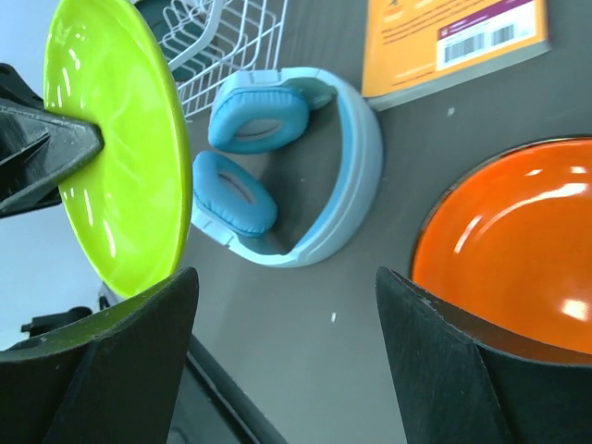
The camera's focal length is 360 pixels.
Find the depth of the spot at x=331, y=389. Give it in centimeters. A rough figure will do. 29 centimeters
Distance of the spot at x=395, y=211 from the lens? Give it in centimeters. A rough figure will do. 28 centimeters
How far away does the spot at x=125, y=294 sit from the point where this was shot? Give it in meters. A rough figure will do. 0.19 meters
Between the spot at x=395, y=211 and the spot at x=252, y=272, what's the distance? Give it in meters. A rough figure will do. 0.18 meters
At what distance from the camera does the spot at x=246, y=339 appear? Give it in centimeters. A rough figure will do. 38 centimeters
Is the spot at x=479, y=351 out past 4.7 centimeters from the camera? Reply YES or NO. YES
